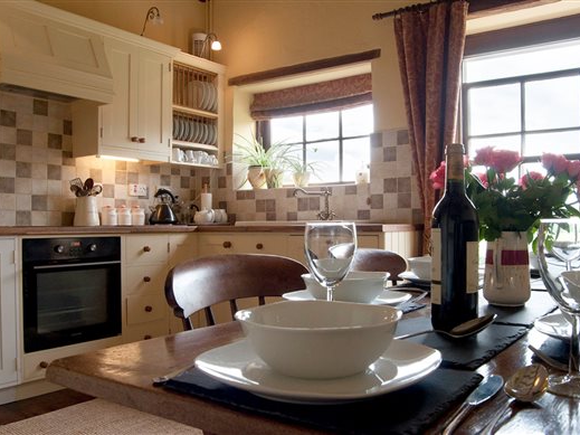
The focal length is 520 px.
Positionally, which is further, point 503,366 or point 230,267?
point 230,267

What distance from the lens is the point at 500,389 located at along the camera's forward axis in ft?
1.81

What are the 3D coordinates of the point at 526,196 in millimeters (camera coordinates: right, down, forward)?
(503, -45, 1095)

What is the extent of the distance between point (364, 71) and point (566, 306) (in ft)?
12.0

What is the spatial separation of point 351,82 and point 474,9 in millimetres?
1128

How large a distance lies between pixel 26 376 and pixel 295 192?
2258 mm

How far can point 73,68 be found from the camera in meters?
3.36

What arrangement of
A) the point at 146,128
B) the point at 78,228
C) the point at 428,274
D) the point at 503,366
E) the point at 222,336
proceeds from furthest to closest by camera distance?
the point at 146,128 > the point at 78,228 > the point at 428,274 > the point at 222,336 > the point at 503,366

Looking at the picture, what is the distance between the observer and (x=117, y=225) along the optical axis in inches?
147

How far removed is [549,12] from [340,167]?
6.06 ft

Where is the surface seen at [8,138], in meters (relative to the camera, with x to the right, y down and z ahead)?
(-1.85, -0.52, 3.42)

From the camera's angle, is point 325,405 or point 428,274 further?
point 428,274

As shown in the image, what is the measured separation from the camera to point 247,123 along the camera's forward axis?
481 centimetres

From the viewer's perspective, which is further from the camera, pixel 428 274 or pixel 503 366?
pixel 428 274

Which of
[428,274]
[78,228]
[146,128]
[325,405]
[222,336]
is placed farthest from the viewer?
[146,128]

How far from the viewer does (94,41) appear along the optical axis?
11.7 ft

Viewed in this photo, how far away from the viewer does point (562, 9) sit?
3.18 m

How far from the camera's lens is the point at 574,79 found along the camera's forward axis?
3287mm

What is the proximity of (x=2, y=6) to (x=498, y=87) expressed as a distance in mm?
3196

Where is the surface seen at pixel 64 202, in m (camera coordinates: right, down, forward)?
(-1.61, -0.10, 3.72)

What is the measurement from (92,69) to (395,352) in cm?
339

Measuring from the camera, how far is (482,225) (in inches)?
44.0

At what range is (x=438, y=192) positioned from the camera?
3334mm
